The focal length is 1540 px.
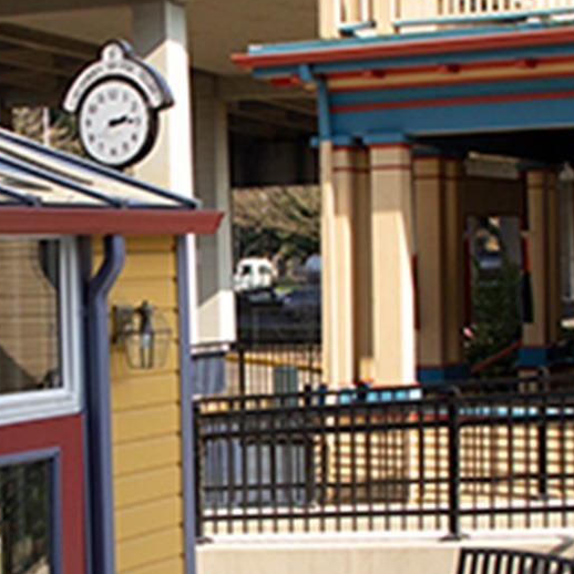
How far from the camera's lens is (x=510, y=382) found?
51.9ft

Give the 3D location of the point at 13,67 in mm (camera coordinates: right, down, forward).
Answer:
(-6046, -4867, 34109)

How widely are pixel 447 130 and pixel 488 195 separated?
812cm

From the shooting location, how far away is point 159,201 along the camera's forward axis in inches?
289

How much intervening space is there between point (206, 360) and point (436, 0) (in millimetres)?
9623

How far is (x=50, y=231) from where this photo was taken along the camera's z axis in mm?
6264

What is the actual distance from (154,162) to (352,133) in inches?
332

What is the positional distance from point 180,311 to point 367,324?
11.3 m

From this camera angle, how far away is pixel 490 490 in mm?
12353

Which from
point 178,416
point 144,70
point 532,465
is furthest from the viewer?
point 532,465

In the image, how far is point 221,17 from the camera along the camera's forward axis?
91.4ft

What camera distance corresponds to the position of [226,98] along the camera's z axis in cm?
3623

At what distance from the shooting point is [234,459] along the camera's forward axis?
41.4ft

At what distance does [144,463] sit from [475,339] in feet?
47.4

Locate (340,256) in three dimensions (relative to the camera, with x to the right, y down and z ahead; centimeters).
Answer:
(55, -31, 1565)

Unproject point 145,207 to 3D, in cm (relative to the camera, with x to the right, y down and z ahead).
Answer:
(-63, -35, 687)

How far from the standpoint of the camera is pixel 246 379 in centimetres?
2786

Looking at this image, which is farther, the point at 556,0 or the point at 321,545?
the point at 556,0

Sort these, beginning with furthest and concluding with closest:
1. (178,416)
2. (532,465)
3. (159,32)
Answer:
(159,32)
(532,465)
(178,416)

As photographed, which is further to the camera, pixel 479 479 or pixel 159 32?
pixel 159 32

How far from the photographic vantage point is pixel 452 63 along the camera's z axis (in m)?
14.9

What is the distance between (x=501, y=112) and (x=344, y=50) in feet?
5.42

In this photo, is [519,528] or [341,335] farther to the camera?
[341,335]
